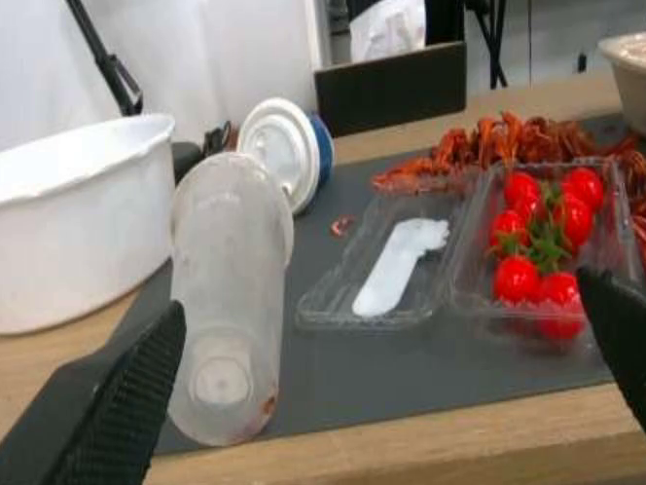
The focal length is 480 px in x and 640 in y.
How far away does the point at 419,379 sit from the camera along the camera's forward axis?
0.270 meters

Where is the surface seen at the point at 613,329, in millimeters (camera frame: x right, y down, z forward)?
(64, 15, 103)

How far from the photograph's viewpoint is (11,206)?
357 mm

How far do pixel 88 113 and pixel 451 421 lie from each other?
0.854 metres

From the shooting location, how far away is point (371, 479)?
22.9 cm

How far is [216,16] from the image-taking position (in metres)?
0.800

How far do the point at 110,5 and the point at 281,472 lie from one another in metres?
0.805

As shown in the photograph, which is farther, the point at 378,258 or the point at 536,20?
the point at 536,20

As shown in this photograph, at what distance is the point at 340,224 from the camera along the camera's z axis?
18.38 inches

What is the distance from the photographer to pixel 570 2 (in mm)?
2777

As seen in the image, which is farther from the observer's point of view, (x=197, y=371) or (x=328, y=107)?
(x=328, y=107)

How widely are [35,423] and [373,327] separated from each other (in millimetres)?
239

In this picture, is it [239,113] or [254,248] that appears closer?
[254,248]

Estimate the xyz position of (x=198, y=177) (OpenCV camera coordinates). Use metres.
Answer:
(-0.086, -0.033, 0.334)

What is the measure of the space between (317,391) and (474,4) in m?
2.223

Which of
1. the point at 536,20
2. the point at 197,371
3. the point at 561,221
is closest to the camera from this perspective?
the point at 197,371

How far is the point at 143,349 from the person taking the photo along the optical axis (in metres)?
0.097

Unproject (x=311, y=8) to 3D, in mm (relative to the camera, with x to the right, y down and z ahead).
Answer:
(-18, -300, 822)

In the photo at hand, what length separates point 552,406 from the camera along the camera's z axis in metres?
0.237

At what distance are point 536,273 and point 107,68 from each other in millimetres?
667

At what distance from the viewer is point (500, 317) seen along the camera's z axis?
0.264 metres

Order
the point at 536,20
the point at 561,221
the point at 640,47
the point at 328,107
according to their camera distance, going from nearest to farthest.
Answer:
the point at 561,221 → the point at 640,47 → the point at 328,107 → the point at 536,20

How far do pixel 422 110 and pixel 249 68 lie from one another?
301mm
